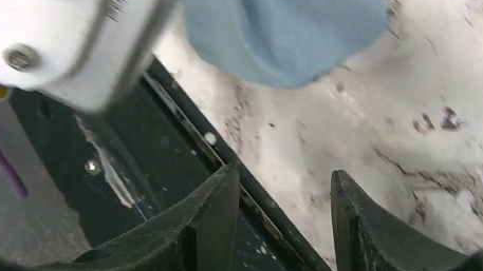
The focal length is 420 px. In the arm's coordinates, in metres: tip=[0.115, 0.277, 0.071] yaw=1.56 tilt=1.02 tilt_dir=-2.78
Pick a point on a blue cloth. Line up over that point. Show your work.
Blue cloth: at (282, 2)
Going straight down, the gripper lands at: (352, 170)
Offset right in the picture ≈ -0.036 m
Offset up in the picture ≈ 0.089 m
Picture right, in the arm's axes = (cos(yaw), sin(yaw)) = (cos(1.56), sin(1.56)) = (0.011, 1.000)
Picture up, in the arm's axes = (-sin(yaw), cos(yaw)) = (-1.000, 0.011)
Move = offset right × picture right + offset up × picture up = -0.036 × (0.011, 1.000) + 0.089 × (-1.000, 0.011) = (-0.089, -0.035) m
New position = tip + move = (0.115, 0.277) + (-0.089, -0.035) = (0.026, 0.242) m
Length of the move = √((-0.089)² + (-0.035)²) = 0.096 m
Lined up already (within 0.02 m)? 0.096 ≥ 0.02, so no
